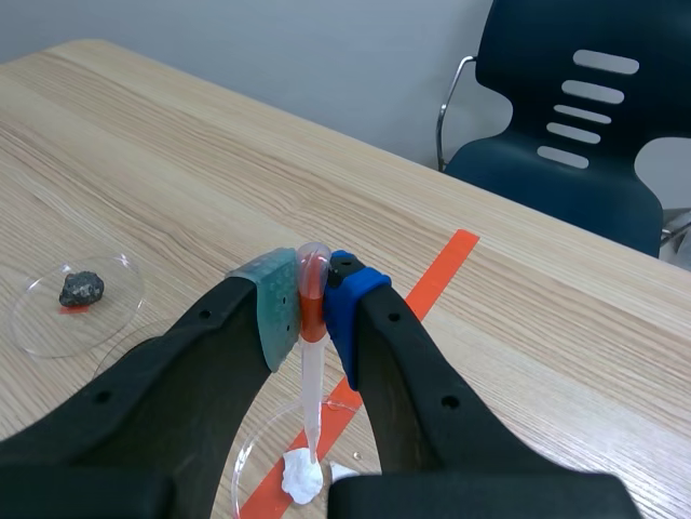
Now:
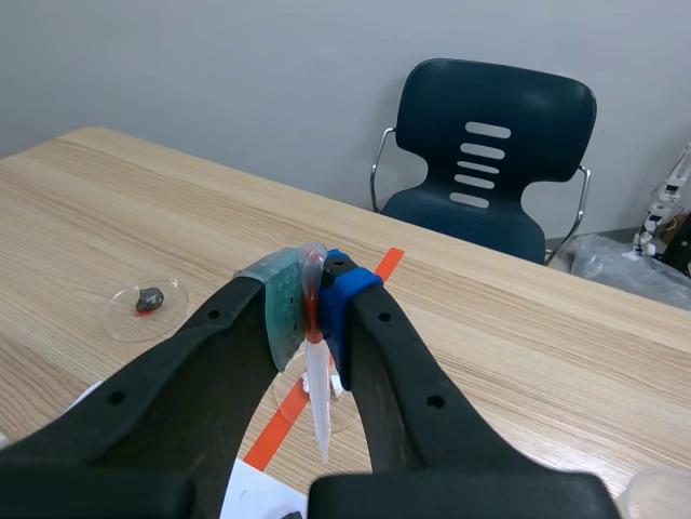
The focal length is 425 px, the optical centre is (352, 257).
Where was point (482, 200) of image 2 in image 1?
[580, 158]
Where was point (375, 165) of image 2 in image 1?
[445, 106]
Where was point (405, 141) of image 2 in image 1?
[487, 74]
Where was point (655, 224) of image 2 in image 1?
out of view
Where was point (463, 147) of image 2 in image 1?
[566, 86]
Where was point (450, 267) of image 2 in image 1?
[552, 271]
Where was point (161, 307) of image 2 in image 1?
[100, 301]
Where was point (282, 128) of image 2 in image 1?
[332, 52]
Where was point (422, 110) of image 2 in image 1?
[516, 32]
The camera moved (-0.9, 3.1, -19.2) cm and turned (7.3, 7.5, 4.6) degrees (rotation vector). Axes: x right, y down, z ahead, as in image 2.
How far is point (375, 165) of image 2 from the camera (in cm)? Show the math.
Same point in image 1: (445, 106)
Lens distortion: small
With the camera's turn undone = (445, 106) rotated by (-7.3, -7.5, -4.6) degrees = (376, 162)
Parallax in y = 162 − 165 = -3 px, too small to triangulate
Depth ≈ 108.2 cm
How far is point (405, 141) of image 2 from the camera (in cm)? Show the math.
Same point in image 1: (487, 74)
Lens distortion: small
With the camera's turn undone = (487, 74) rotated by (-7.3, -7.5, -4.6) degrees = (412, 132)
Parallax in y = 132 − 141 = -9 px, too small to triangulate
Depth ≈ 108.3 cm
